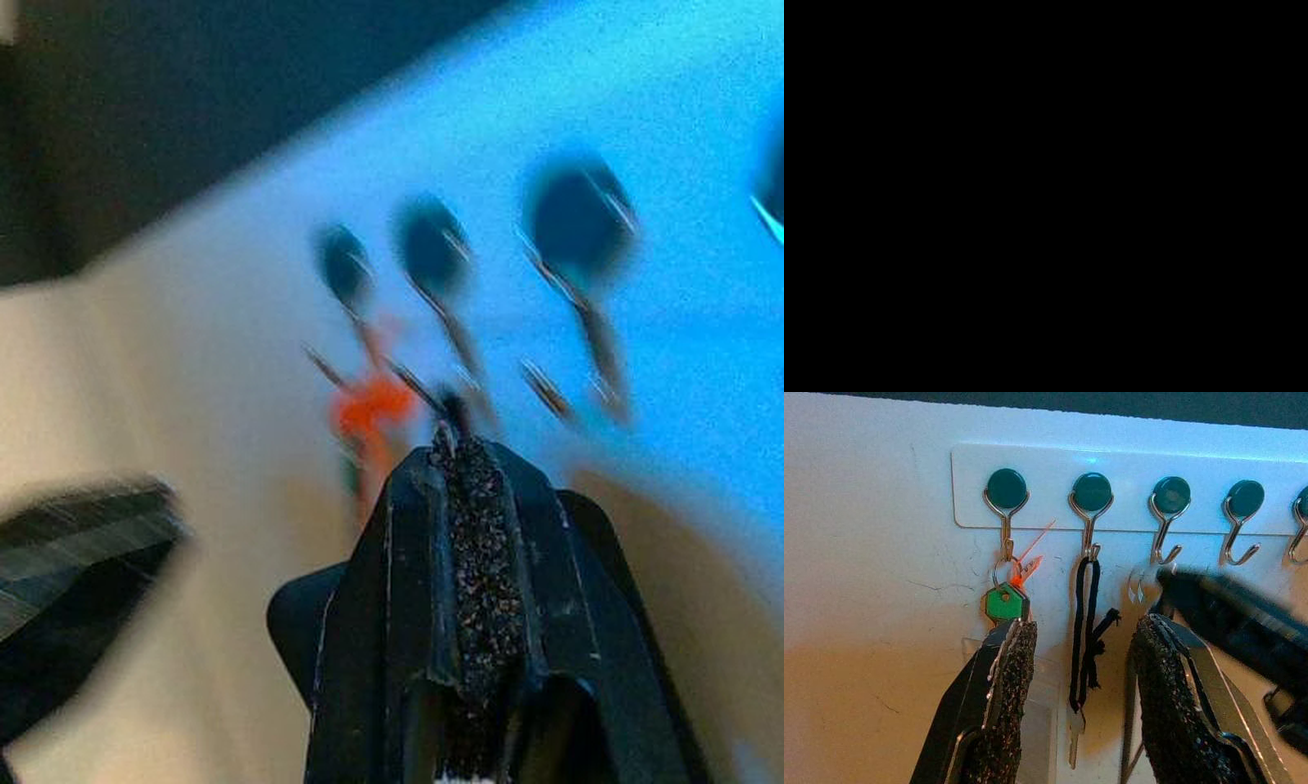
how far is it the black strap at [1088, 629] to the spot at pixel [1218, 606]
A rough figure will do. Approximately 2 in
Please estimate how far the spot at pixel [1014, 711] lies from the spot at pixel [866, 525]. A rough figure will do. Approximately 4 in
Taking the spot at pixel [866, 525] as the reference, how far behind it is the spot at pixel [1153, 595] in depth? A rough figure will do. Approximately 1 in
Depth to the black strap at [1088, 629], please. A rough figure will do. Approximately 6 in
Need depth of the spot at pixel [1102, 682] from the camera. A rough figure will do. Approximately 6 in
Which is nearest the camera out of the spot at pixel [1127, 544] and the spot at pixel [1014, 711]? The spot at pixel [1014, 711]
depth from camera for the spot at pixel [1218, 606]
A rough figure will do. Approximately 5 in
